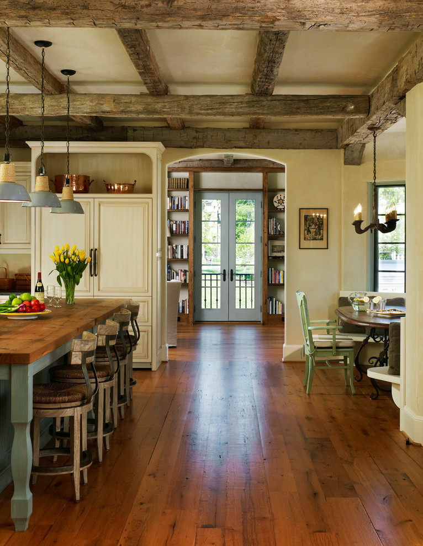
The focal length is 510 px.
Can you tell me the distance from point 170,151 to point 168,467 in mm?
4219

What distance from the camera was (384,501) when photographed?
2.87 m

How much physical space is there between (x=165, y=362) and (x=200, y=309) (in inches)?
142

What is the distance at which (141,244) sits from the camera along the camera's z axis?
20.0ft

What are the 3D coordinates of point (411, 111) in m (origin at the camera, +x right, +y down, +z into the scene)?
(1.54, -1.24, 3.92)

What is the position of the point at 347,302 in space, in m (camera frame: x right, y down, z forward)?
(1.69, 0.37, 6.36)

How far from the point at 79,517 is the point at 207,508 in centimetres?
68

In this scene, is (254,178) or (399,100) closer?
(399,100)

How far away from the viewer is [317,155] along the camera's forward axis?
650 cm

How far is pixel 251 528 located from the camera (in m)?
2.57

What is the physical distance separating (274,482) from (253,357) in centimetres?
375

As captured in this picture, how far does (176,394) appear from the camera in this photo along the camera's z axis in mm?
5031

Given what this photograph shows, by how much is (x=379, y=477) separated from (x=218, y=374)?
112 inches

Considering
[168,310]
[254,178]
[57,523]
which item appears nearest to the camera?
[57,523]

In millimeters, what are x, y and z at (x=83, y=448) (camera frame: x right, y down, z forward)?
(-773, 1059, 3078)

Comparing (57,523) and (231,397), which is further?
(231,397)

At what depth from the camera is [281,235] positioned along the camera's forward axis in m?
9.81

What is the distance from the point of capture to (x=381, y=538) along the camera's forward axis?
2.48 m

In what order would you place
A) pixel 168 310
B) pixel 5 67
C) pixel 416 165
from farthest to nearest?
1. pixel 168 310
2. pixel 5 67
3. pixel 416 165

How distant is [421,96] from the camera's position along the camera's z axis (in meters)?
3.74

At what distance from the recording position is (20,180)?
21.5ft

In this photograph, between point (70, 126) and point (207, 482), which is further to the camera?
point (70, 126)

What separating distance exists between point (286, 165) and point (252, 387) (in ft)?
9.42
